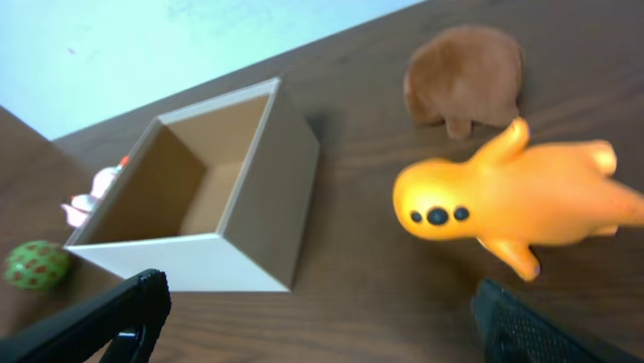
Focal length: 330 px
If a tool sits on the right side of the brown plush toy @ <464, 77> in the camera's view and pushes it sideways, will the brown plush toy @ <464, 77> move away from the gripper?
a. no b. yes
a. no

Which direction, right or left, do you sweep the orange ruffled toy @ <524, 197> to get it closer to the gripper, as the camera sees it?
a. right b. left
b. left

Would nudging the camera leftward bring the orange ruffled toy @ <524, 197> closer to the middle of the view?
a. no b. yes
a. no

